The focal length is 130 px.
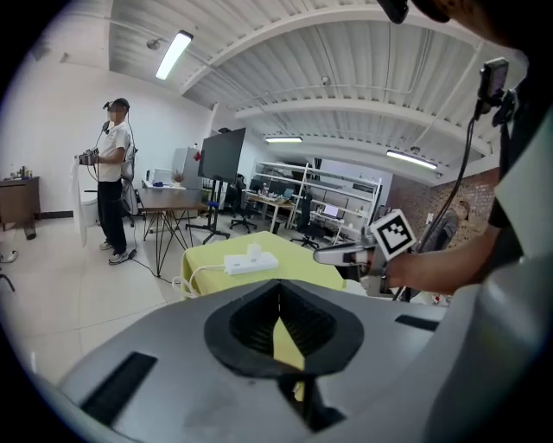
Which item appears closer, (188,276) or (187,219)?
(188,276)

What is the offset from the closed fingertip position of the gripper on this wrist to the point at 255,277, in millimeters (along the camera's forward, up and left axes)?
(345, -164, 88)

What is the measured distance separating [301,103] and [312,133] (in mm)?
1569

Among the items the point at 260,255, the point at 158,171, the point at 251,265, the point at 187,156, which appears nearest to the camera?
the point at 251,265

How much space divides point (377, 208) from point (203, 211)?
9.38 metres

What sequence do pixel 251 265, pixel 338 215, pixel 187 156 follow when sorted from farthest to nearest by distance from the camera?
pixel 338 215, pixel 187 156, pixel 251 265

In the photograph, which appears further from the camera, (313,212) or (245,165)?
(245,165)

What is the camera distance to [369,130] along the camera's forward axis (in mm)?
2208

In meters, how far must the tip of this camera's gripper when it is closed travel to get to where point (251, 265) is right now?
0.41

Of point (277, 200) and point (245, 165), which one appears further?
point (245, 165)

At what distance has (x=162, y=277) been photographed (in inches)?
39.95

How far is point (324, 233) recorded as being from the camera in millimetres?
2588

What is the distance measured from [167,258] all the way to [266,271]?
5.062 ft

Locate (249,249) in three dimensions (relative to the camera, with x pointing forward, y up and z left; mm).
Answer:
(512, -126, 112)

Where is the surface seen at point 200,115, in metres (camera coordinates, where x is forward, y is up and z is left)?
(2.348, 2.439, 1.801)

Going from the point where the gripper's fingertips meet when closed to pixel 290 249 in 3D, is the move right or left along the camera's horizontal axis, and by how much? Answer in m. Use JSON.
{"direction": "right", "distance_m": 0.074}

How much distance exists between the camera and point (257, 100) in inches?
89.72

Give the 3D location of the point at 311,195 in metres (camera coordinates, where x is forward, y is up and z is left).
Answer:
(2.704, 0.482, -0.731)

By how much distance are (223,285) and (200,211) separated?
123.96 inches

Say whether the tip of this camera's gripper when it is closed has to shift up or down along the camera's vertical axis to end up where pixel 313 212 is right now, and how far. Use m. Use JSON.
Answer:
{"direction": "up", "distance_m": 0.204}

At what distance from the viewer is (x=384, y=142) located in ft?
7.75

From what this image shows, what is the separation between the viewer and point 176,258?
1359 mm

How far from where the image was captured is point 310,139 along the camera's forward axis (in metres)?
3.55

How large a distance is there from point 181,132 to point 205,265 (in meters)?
3.25

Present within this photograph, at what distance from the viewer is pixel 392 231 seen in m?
0.17

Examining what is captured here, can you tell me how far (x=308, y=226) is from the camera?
257.3 cm

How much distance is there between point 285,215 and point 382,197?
6.79 meters
